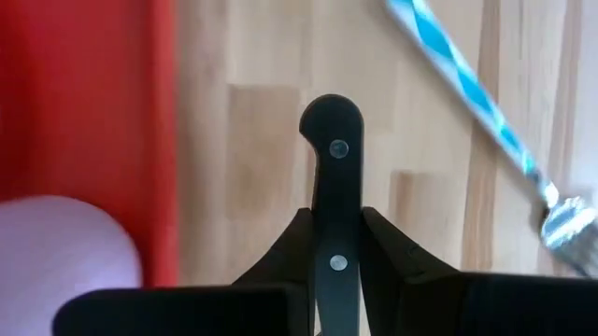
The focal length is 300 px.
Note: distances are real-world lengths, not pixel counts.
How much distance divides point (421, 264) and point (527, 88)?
15.4 centimetres

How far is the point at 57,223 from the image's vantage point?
0.427 feet

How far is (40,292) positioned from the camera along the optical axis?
0.334 feet

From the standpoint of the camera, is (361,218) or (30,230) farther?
(30,230)

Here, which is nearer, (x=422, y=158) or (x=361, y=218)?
(x=361, y=218)

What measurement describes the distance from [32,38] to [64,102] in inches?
1.44

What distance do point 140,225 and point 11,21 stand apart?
0.419 feet

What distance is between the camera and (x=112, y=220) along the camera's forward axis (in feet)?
0.525

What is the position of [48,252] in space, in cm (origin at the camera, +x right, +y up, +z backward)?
(-9.8, -3.2, -11.5)

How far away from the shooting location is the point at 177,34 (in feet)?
0.542

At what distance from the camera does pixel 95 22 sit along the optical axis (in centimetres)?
16.2

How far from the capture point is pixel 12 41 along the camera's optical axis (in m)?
0.162

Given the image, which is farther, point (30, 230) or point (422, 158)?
point (422, 158)

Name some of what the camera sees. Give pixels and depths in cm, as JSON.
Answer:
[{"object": "black-handled knife", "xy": [334, 178], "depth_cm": 9.3}]

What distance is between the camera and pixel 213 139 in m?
0.170

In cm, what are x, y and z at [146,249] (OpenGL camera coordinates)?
(-8.9, -4.6, -17.1)

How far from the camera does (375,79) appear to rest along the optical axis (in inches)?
6.52

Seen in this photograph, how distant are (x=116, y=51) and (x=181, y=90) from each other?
0.039 meters
